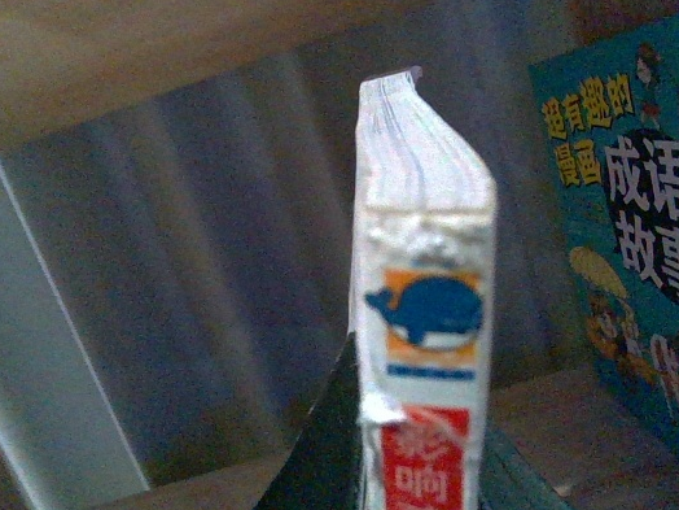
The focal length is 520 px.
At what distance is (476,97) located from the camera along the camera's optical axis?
47.1cm

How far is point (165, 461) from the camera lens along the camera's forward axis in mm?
588

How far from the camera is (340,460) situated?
0.069 m

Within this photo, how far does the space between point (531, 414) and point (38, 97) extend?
0.419m

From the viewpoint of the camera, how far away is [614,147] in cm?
27.3

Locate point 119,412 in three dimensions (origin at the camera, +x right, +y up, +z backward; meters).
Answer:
(-0.242, -0.173, -0.570)

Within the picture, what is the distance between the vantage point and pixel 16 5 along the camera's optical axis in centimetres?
18.0

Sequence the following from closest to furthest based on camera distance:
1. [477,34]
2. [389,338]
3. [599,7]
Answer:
[389,338] < [599,7] < [477,34]

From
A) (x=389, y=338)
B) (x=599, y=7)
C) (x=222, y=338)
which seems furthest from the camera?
(x=222, y=338)

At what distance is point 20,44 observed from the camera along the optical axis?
0.219m

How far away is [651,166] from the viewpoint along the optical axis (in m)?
0.244

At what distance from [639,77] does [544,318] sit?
31.0 centimetres

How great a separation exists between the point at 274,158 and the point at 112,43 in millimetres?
255

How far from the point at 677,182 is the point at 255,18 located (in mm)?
231

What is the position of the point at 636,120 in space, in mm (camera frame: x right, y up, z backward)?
(142, 64, -244)

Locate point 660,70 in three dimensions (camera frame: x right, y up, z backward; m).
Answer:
(0.135, 0.078, -0.214)

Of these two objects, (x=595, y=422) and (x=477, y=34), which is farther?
(x=477, y=34)

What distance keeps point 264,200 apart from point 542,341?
307mm

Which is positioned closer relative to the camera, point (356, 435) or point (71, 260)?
point (356, 435)

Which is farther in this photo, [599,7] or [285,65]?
[285,65]

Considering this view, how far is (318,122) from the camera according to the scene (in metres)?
0.492

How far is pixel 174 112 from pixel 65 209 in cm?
15.1

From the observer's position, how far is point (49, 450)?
550mm
